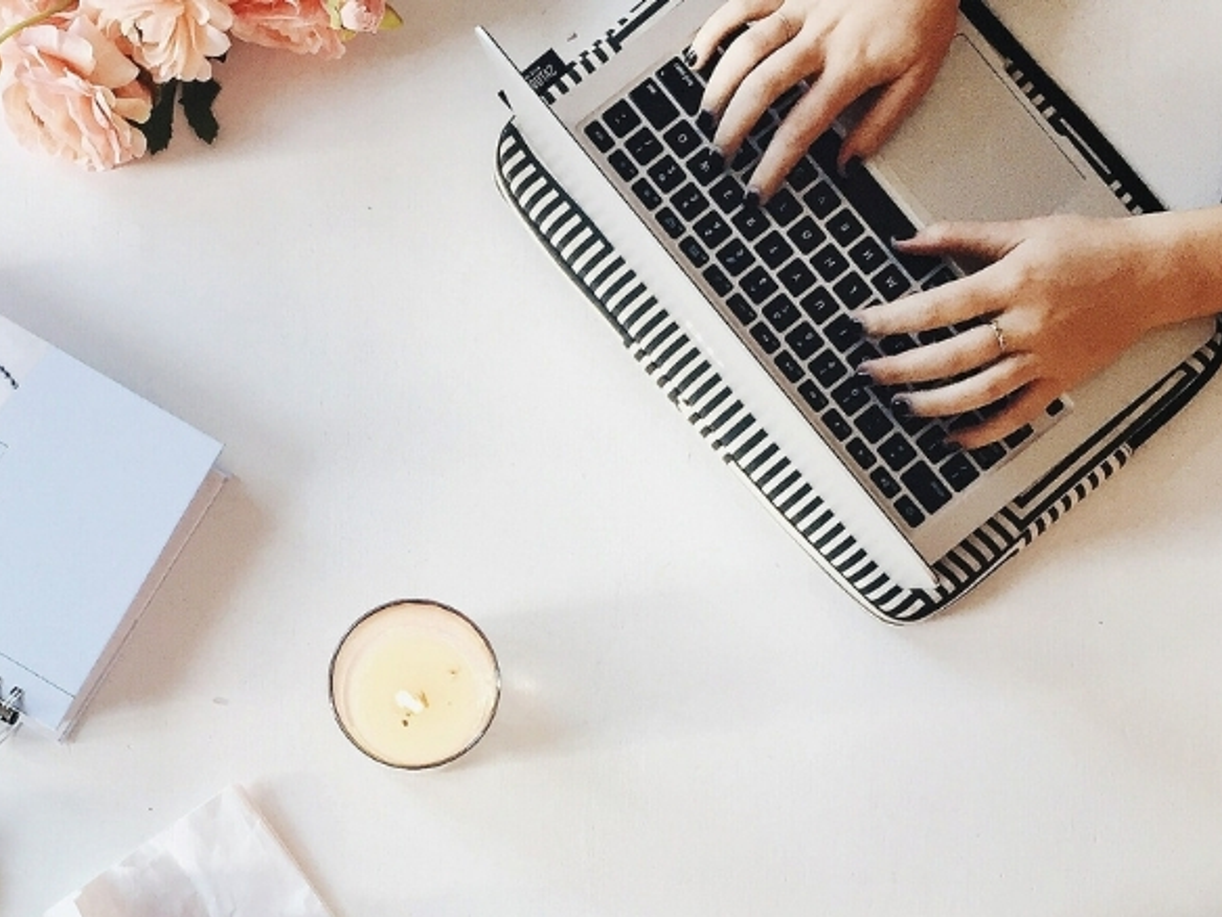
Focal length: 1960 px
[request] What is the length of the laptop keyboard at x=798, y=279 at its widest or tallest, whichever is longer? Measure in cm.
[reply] 25.7 centimeters
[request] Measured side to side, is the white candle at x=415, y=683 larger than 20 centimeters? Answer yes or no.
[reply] no
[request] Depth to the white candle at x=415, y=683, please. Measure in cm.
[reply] 102.4 centimeters
